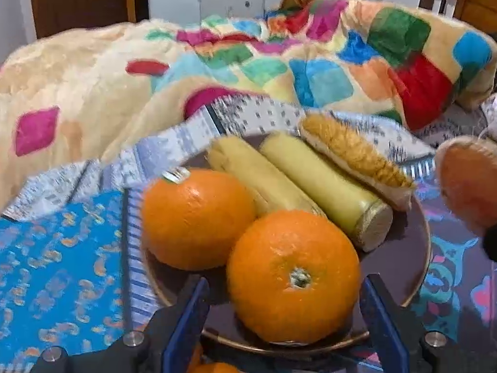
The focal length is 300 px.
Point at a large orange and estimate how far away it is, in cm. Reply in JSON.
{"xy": [294, 268], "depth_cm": 11.8}
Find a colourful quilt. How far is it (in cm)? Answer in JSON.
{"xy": [79, 93], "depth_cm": 38.3}
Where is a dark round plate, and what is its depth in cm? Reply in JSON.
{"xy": [401, 260], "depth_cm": 17.8}
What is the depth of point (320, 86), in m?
0.501
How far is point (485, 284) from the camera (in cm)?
18.0
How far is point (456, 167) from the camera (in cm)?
10.6
